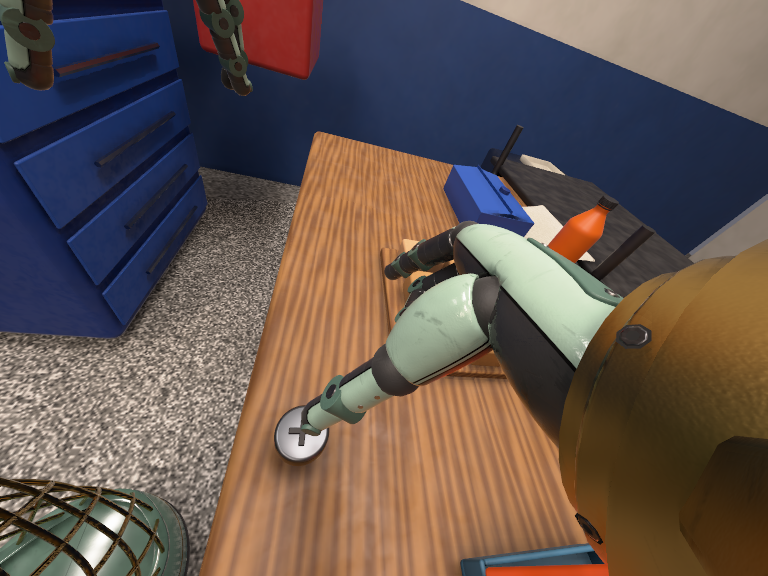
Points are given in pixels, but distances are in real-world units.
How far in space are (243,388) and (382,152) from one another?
108.4cm

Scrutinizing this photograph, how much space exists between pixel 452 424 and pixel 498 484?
8.3 cm

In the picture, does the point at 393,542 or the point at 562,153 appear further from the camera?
the point at 562,153

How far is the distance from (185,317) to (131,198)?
54.4cm

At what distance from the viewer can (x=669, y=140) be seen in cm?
230.1

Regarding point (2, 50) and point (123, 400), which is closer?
point (2, 50)

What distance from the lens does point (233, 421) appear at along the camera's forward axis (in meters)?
1.052

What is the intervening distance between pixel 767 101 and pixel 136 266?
429.1 centimetres

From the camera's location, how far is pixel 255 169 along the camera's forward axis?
2.204 metres

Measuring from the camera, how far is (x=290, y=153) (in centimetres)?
213.7

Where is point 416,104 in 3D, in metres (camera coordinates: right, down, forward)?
(0.231, -1.303, 1.967)

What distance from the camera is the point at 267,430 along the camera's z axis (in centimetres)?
32.0

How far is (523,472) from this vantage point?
1.190ft

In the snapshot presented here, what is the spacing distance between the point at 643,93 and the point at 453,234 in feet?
9.918

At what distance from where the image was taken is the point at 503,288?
0.235 feet

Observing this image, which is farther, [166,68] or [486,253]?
[166,68]

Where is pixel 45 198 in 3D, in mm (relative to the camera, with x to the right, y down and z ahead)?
(-839, -222, 686)

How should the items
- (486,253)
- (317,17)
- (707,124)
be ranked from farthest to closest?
(707,124), (317,17), (486,253)

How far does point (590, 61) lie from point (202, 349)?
9.516ft

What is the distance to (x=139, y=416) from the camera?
0.988m

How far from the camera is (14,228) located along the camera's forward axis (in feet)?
2.256

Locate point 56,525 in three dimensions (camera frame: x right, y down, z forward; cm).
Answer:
(-76.3, 55.4, 64.5)

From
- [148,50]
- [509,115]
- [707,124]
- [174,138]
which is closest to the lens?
[148,50]
